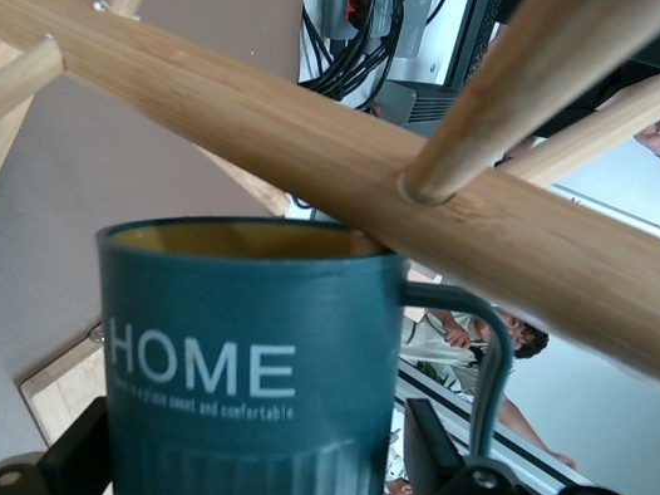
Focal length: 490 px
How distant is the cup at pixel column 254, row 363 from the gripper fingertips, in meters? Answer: 0.080 m
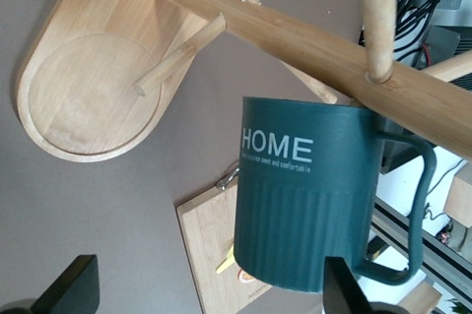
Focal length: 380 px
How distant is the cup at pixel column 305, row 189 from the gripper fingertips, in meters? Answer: 0.061 m
